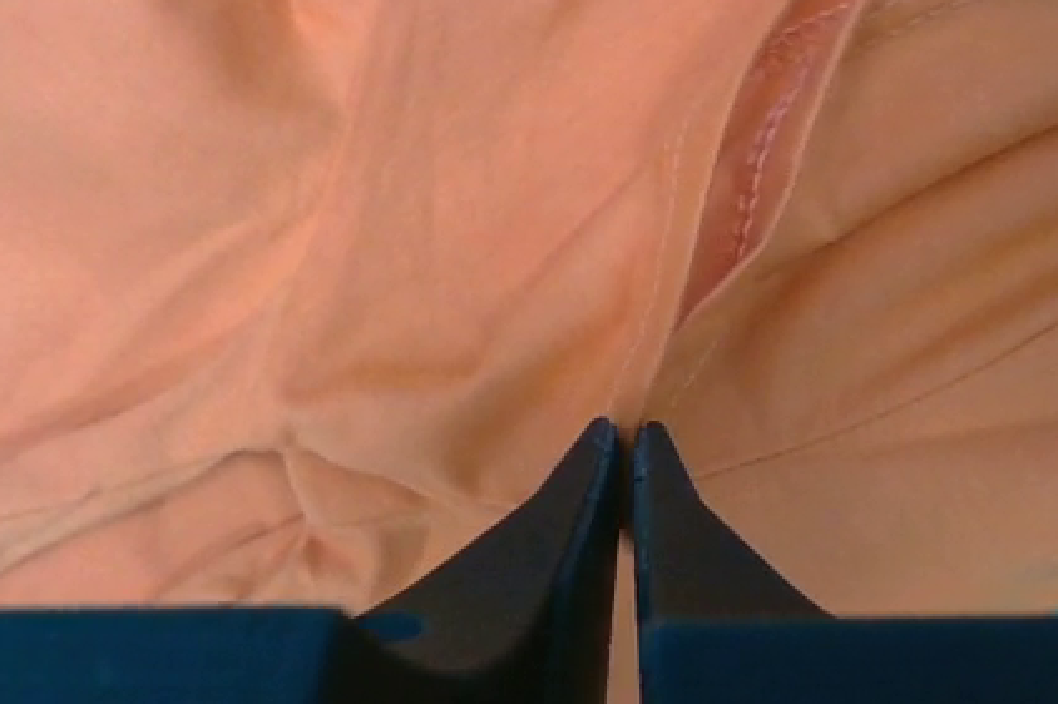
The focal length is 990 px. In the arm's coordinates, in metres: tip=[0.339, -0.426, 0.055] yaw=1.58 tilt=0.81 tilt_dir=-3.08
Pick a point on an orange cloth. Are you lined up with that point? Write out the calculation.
Orange cloth: at (918, 106)
Spot straight below the gripper: (637, 418)
Gap right in the picture ≈ 0.046 m
Gap up in the picture ≈ 0.053 m
Picture right, in the arm's axes = (cos(yaw), sin(yaw)) = (cos(1.58), sin(1.58)) = (-0.009, 1.000)
Picture up, in the arm's axes = (-sin(yaw), cos(yaw)) = (-1.000, -0.009)
Move = gap right × picture right + gap up × picture up = 0.046 × (-0.009, 1.000) + 0.053 × (-1.000, -0.009) = (-0.053, 0.046) m
New position = tip + move = (0.339, -0.426) + (-0.053, 0.046) = (0.286, -0.380) m
Distance to move = √((-0.053)² + 0.046²) = 0.070 m
Lined up (within 0.02 m)? 0.070 ≥ 0.02, so no
